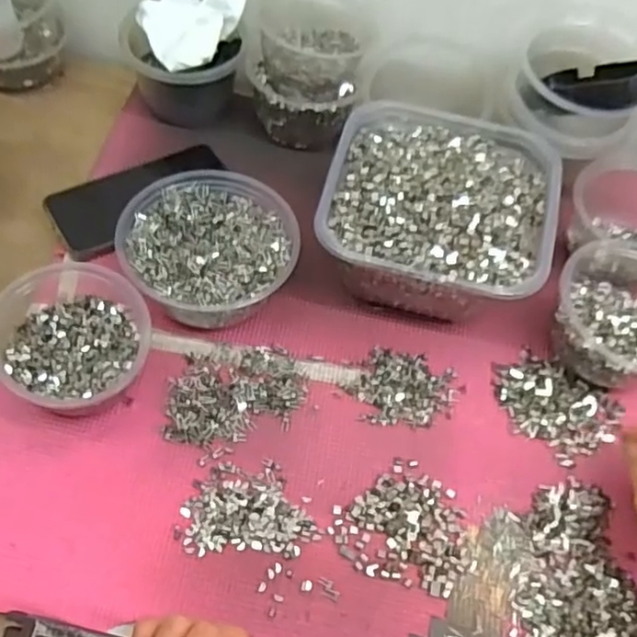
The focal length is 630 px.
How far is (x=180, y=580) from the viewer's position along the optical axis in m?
0.391

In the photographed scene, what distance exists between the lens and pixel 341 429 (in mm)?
472

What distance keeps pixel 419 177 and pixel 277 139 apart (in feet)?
0.597

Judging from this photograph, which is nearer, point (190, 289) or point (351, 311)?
point (190, 289)

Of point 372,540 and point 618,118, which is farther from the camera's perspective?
point 618,118

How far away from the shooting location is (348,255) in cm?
48.0

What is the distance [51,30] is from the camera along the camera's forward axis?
2.145ft

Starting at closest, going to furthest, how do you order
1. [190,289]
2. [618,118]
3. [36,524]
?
[36,524] < [190,289] < [618,118]

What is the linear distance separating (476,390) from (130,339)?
0.873ft

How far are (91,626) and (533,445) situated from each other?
1.120 ft

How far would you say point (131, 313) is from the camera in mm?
462

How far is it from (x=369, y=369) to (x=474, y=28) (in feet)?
1.098

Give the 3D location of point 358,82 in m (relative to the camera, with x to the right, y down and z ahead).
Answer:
(0.031, -0.204, 0.637)

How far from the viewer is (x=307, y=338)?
20.43 inches

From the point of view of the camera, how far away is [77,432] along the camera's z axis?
0.447 metres

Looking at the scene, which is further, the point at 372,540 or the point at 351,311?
the point at 351,311

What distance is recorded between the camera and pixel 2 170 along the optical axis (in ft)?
1.973

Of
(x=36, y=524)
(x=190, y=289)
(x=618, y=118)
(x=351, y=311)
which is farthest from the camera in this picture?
(x=618, y=118)

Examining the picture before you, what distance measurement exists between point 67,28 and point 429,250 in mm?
436

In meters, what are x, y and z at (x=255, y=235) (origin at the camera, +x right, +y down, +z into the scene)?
(-0.051, -0.057, 0.506)

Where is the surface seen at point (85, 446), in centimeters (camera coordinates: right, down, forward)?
(-17.2, 9.6, 44.2)

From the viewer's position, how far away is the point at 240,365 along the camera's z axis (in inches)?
19.46

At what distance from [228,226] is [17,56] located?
0.295m
